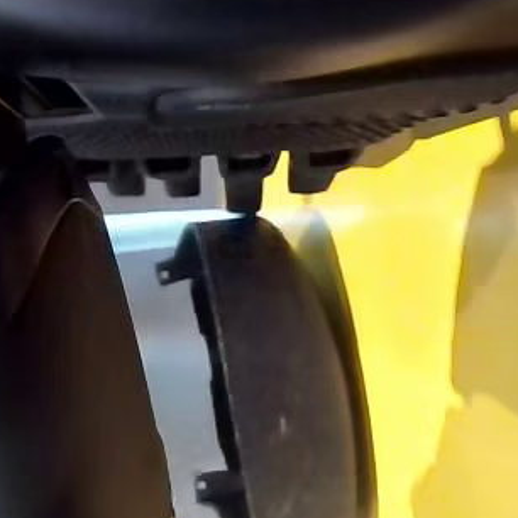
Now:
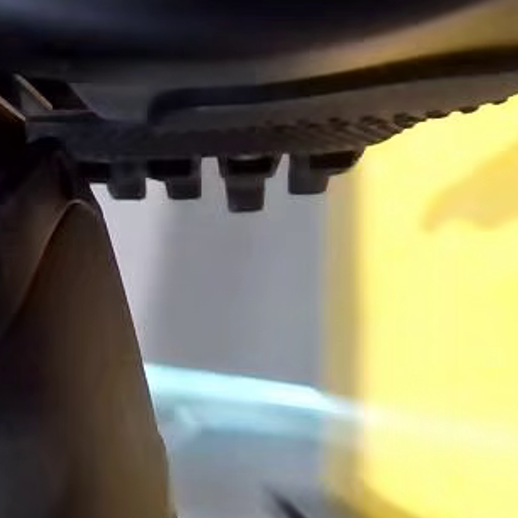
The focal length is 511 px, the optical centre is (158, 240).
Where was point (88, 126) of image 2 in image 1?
on the gripper
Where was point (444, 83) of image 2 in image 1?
on the gripper
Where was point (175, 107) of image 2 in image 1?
on the gripper
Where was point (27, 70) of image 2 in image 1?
on the gripper
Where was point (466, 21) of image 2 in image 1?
on the gripper
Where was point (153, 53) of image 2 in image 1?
on the gripper
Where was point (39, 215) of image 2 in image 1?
on the gripper
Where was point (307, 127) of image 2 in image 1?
on the gripper
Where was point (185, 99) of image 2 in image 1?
on the gripper
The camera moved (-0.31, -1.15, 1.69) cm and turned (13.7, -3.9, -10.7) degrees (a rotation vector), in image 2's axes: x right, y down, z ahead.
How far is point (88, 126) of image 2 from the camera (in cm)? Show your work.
In image 1: it moves with the camera, so can't triangulate
Depth ≈ 7.8 cm
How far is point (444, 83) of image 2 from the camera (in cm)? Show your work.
In image 1: it moves with the camera, so can't triangulate
Depth ≈ 6.3 cm
